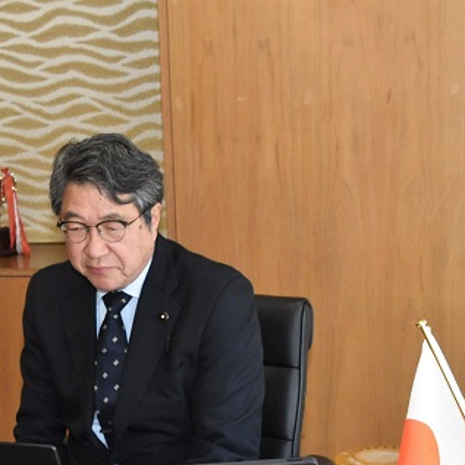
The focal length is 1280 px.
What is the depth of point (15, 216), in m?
3.487
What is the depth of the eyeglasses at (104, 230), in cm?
229.7
